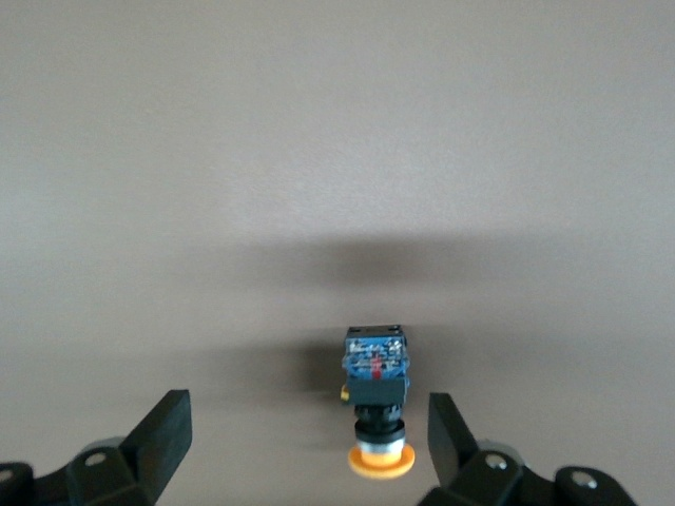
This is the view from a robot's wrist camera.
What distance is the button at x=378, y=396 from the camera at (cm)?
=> 22.2cm
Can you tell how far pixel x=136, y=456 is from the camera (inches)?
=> 4.4in
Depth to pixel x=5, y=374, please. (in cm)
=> 27.0cm
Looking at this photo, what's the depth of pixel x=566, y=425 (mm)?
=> 246mm
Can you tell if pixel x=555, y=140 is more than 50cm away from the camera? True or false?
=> false
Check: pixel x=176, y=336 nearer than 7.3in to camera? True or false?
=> false
